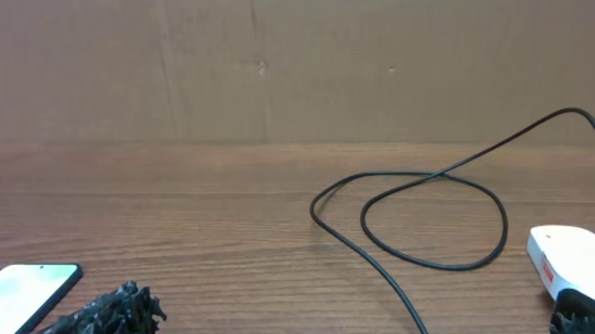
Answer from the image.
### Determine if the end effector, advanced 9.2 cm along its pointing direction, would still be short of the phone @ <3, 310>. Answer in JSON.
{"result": true}

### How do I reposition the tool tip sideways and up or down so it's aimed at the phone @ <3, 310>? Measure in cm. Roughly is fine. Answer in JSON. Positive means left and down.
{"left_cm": 29, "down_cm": 18}

